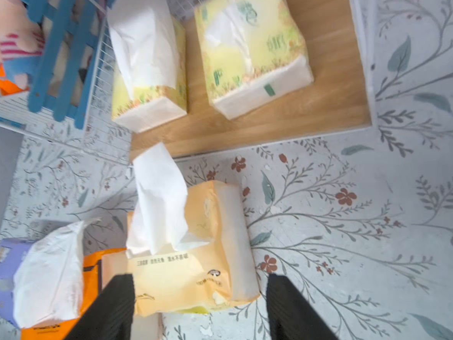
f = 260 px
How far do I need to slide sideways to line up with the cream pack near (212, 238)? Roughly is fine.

right 1 cm

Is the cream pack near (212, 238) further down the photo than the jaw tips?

no

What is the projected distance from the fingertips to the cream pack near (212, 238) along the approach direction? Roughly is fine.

10 cm

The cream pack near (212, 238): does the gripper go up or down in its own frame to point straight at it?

down

